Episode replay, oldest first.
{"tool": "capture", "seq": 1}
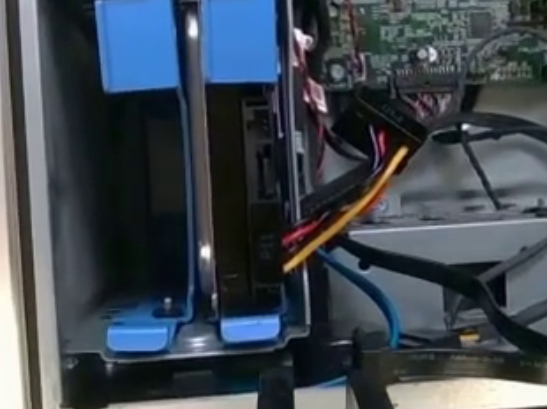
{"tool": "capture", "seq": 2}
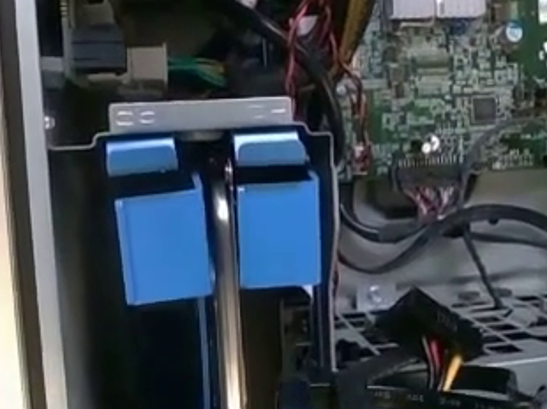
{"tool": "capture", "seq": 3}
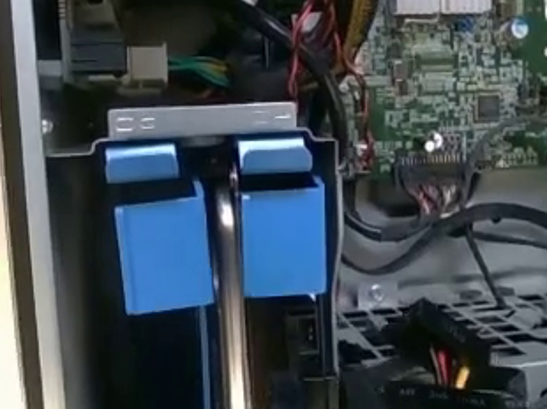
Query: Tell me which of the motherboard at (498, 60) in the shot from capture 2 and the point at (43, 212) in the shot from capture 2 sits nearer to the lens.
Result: point at (43, 212) in the shot from capture 2
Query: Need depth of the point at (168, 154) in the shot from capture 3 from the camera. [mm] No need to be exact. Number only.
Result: 159
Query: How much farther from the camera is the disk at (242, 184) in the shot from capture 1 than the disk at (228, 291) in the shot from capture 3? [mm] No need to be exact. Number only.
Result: 27
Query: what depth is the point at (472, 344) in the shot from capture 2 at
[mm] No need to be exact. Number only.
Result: 189
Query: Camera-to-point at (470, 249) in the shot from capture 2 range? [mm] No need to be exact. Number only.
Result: 322
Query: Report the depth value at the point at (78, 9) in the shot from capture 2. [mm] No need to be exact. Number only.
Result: 185
